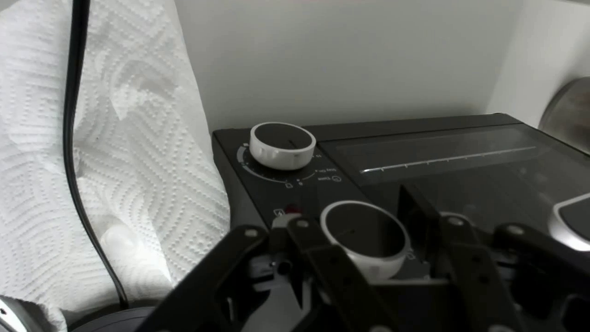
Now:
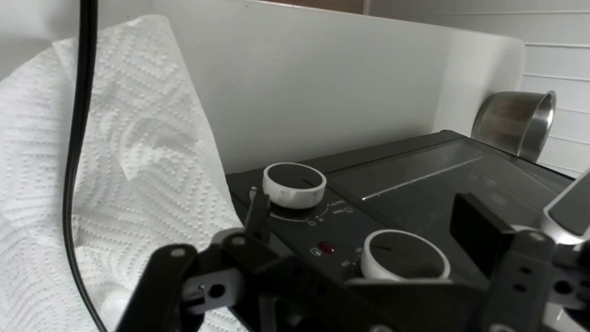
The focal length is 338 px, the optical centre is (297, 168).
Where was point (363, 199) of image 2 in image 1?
[362, 171]
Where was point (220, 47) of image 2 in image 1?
out of view
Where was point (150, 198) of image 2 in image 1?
[134, 139]
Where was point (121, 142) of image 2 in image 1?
[111, 82]
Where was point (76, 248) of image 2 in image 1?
[78, 178]
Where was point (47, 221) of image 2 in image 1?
[52, 150]
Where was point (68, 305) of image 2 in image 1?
[72, 228]
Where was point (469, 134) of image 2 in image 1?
[536, 122]
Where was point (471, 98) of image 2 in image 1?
[544, 80]
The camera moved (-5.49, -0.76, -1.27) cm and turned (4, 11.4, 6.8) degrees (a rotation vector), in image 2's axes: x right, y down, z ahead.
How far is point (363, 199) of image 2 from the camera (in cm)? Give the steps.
Match in image 1: (362, 171)
Lens distortion: small
With the camera's turn undone = (362, 171) rotated by (-4, -11.4, -6.8) degrees = (295, 191)
Shift in x = 295 − 363 = -68 px
Pixels from centre = 295 − 297 = -2 px
Depth = (focal length × move right − pixels from centre × move ahead) / shift = (338 × (-5.49) − (-2) × (-1.27)) / (-68) = (-1855.62 − 2.54) / (-68) = -1858.16 / (-68) = 27.3 cm
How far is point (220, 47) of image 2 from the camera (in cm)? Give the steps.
Match in image 1: out of view, so can't triangulate
Depth ≈ 25.1 cm
